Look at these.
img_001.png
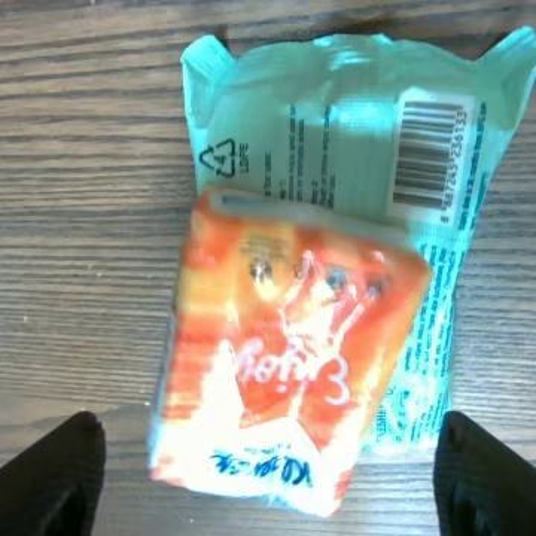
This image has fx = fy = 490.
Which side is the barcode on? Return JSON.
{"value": "right"}

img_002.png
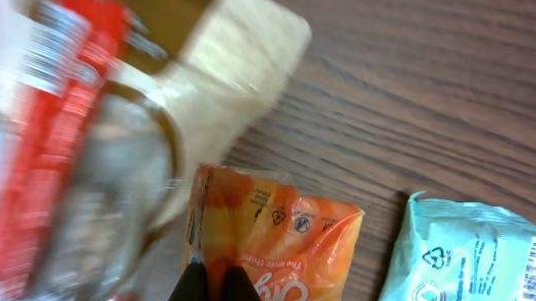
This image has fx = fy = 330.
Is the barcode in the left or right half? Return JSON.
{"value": "left"}

